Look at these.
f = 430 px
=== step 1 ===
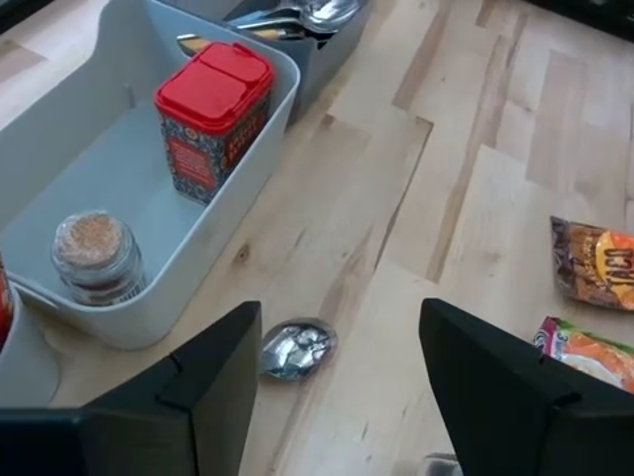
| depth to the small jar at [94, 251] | 7.8 inches |
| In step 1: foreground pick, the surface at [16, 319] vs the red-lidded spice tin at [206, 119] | the surface at [16, 319] |
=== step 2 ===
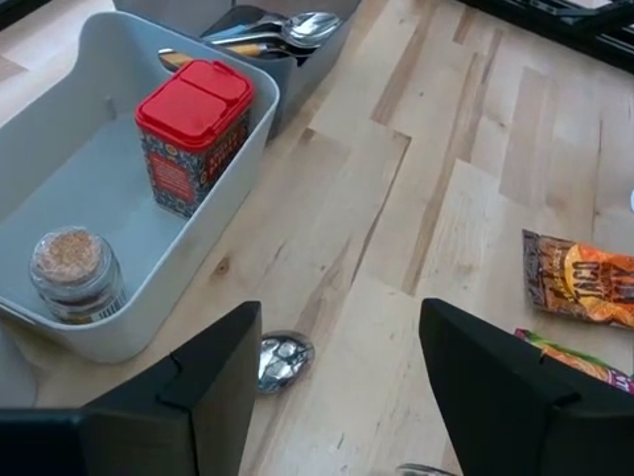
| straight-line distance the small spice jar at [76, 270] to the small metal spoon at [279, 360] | 4.8 inches |
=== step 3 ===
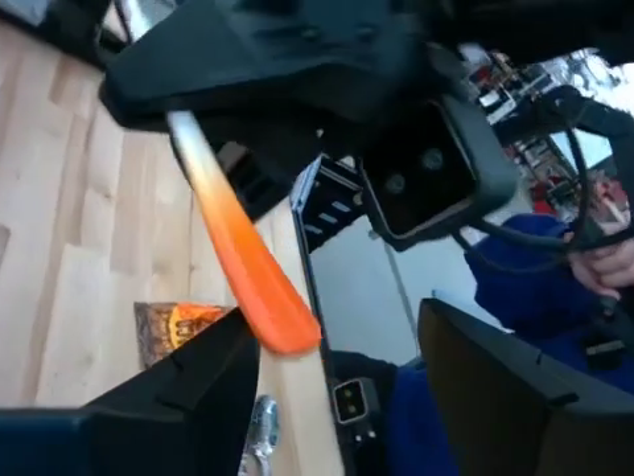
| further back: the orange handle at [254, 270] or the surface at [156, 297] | the surface at [156, 297] |
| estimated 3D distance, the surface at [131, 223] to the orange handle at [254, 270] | 16.4 inches |
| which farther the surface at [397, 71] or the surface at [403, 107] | the surface at [403, 107] |
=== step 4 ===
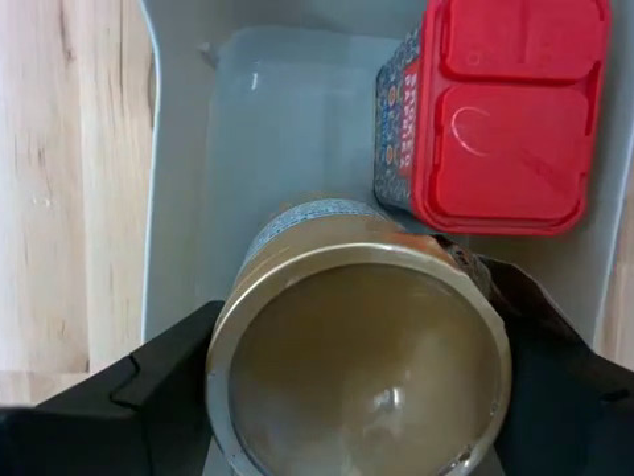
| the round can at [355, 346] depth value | 3.1 inches |
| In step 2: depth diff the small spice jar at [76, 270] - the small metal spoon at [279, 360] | -2.3 inches |
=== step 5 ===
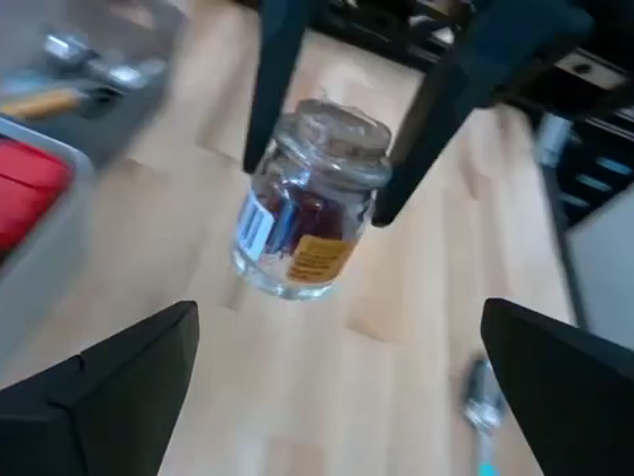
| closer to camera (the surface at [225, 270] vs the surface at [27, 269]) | the surface at [27, 269] |
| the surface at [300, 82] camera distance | 20.2 inches |
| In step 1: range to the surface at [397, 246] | 12.1 inches |
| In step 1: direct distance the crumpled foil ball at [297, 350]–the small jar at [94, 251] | 4.8 inches |
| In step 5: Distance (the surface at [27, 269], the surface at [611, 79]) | 11.4 inches |
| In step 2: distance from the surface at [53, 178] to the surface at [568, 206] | 16.5 inches |
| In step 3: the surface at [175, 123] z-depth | 4.0 inches |
